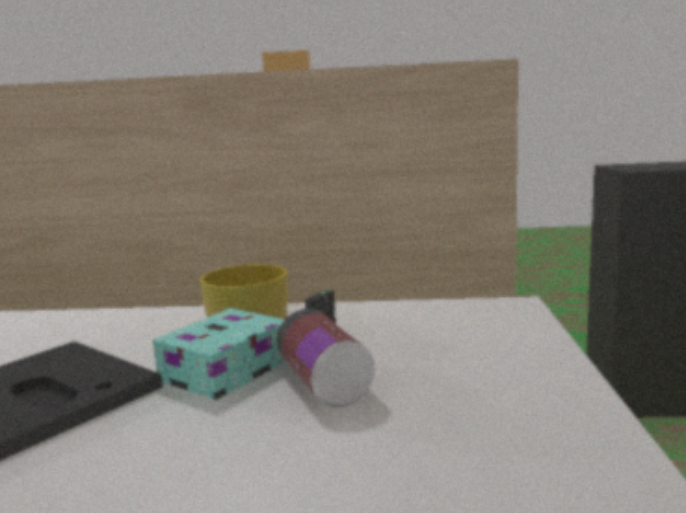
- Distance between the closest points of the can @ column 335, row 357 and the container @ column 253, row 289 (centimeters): 11.7
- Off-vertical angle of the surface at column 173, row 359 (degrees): 0
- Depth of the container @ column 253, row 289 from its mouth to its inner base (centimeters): 6.2
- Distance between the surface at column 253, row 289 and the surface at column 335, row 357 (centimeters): 23.9
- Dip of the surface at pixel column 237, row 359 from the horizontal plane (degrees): 90
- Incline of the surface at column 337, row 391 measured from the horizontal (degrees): 90
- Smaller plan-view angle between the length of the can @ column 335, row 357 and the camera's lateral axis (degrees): 67
